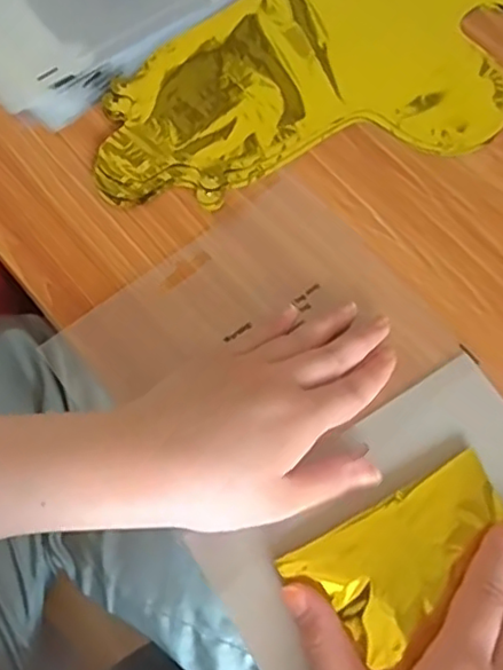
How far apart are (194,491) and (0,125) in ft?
0.87

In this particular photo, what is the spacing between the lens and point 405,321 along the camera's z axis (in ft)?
1.35

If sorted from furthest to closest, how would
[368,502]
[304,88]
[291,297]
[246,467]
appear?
[304,88] > [291,297] > [368,502] > [246,467]

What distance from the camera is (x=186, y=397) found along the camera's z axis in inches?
13.73

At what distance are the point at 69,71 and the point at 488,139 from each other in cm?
28.2

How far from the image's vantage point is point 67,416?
0.34 metres

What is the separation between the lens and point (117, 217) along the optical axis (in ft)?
1.35

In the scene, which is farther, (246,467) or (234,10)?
(234,10)

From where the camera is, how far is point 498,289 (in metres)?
0.43

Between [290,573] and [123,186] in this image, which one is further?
[123,186]

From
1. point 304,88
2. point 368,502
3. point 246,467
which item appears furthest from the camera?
point 304,88

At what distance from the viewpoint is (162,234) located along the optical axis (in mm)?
411

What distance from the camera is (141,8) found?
46.3cm

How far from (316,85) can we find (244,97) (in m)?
0.05

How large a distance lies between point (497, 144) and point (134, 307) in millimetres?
263

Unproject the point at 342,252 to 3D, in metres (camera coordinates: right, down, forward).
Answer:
(0.055, -0.051, 0.424)

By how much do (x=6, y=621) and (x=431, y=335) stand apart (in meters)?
0.37

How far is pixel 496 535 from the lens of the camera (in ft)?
1.21

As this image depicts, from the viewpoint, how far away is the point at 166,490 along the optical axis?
327mm

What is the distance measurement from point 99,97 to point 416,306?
0.24 m

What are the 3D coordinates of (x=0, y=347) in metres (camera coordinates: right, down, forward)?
(-0.192, 0.010, 0.505)

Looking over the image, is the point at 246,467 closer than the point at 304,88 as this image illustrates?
Yes

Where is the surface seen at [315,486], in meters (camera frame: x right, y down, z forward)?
(0.031, 0.074, 0.348)
